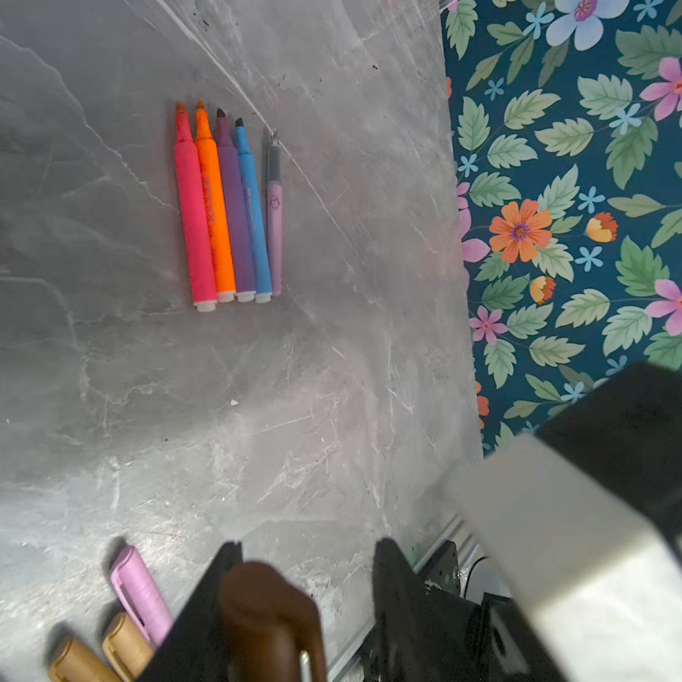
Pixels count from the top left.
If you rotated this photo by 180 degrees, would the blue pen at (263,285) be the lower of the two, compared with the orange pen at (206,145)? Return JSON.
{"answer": "no"}

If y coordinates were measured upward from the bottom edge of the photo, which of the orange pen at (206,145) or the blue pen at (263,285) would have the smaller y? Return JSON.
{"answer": "the blue pen"}

